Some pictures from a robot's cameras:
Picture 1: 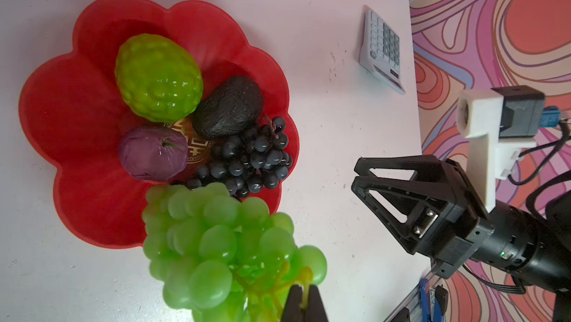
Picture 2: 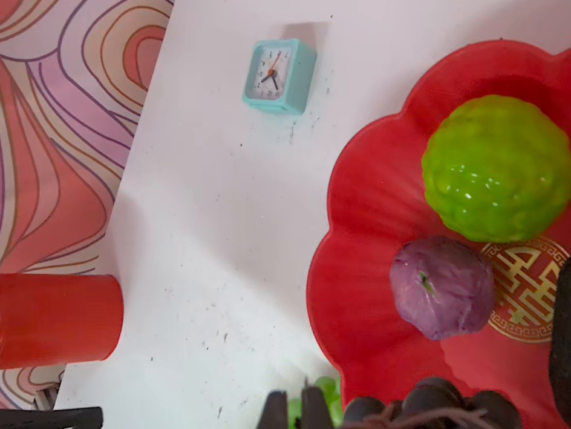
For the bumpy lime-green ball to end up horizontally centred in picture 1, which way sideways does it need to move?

right

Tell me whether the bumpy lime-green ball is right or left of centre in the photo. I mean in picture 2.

right

